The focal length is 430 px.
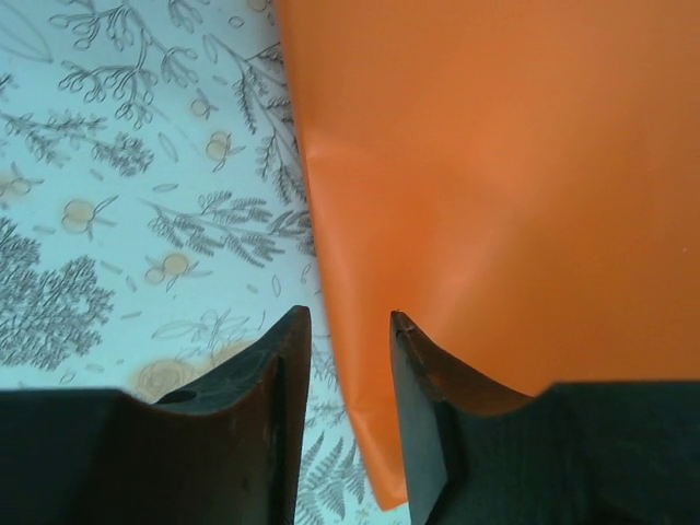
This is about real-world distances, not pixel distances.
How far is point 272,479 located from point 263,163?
0.163 m

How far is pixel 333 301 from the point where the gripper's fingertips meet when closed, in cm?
11.2

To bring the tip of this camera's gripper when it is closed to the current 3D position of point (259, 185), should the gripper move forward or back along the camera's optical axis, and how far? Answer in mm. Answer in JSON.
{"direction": "forward", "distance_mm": 71}

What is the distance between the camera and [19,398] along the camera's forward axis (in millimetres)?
34

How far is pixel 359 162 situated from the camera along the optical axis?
0.228 meters

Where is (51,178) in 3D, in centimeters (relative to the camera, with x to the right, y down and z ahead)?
(-12.4, -3.6, 17.9)

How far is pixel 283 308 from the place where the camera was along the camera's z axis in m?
0.250

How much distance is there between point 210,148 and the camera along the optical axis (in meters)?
0.203

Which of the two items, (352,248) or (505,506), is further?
(352,248)

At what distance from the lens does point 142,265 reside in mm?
207

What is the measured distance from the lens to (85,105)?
176 millimetres

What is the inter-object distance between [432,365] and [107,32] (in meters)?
0.181

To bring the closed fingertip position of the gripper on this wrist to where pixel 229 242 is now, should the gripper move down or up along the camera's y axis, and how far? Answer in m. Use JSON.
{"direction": "up", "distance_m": 0.030}

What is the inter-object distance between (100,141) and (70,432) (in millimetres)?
184

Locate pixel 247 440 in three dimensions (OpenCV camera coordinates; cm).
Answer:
(-1.5, 2.8, 6.7)

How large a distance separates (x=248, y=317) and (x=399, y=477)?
197 mm

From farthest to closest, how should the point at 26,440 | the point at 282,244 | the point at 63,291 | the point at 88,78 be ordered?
1. the point at 282,244
2. the point at 63,291
3. the point at 88,78
4. the point at 26,440

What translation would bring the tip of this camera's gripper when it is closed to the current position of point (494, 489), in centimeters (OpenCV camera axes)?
(1.8, 1.0, -9.6)

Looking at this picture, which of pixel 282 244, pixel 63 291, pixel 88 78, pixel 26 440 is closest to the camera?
pixel 26 440

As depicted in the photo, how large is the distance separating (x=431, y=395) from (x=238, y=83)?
176 mm

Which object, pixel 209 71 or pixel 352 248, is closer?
pixel 209 71

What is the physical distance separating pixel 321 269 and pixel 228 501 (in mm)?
189

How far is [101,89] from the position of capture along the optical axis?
0.176 metres

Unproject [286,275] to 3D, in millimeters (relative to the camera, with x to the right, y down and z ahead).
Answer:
(-34, 7, 244)

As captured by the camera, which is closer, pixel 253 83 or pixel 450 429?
pixel 450 429

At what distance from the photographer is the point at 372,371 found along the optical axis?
11.49 inches

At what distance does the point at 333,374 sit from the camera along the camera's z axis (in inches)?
11.14
